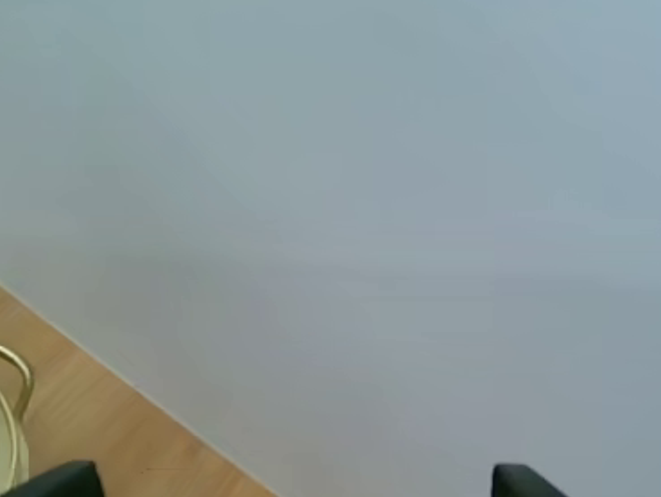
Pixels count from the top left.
Along the camera's viewing axis, point (360,17) is 37.2 centimetres out.
Along the camera's viewing axis, point (613,36) is 31.5 centimetres out.
Along the camera's viewing axis, point (656,399) is 39.1 centimetres out.
Along the camera's viewing axis, point (95,244) is 55.8 centimetres out.
Along the camera's viewing axis, point (437,257) is 41.8 centimetres out.
Along the camera's viewing axis, point (172,311) is 55.3 centimetres out.
The distance separating point (437,257) and point (584,38) is roughly 15.0 centimetres.
